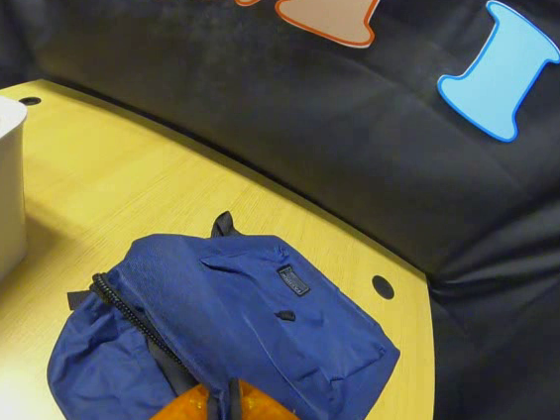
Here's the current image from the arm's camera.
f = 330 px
depth to pixel (366, 203) = 58 cm
the yellow table @ (107, 178) camera distance = 43 cm
depth at pixel (112, 338) = 22 cm
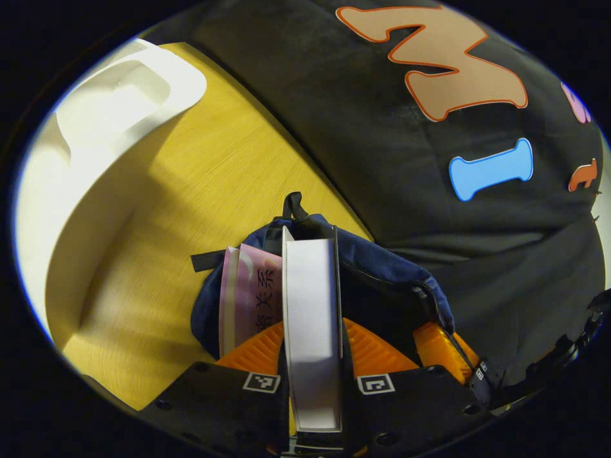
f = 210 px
depth to the table @ (197, 190) = 28 cm
pixel (306, 189) camera distance = 50 cm
depth at pixel (418, 144) = 37 cm
